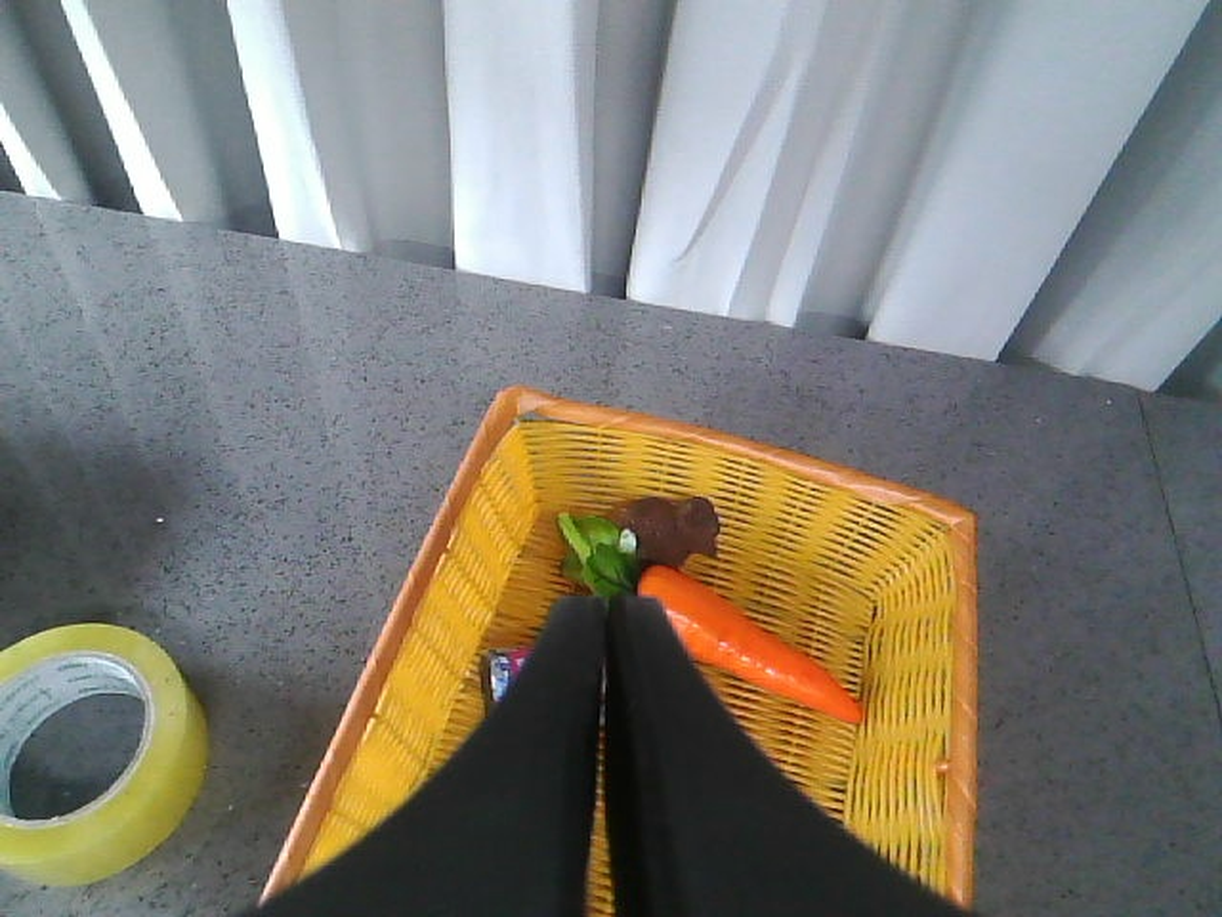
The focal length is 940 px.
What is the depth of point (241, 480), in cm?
58.2
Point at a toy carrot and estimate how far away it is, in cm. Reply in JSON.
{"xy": [718, 635], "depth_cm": 49.7}
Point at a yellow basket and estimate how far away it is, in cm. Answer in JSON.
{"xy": [854, 564], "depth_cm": 55.6}
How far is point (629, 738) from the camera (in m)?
0.080
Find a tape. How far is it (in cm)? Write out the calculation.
Pixel: (58, 667)
Edge pixels: (104, 625), (104, 877)
Span in pixels = 877 − 625 = 252 px
Physical span ≈ 11.5 cm
Depth = focal length × physical span / span in pixels = 940 × 11.5 / 252 = 42.9 cm
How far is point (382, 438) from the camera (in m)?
0.609
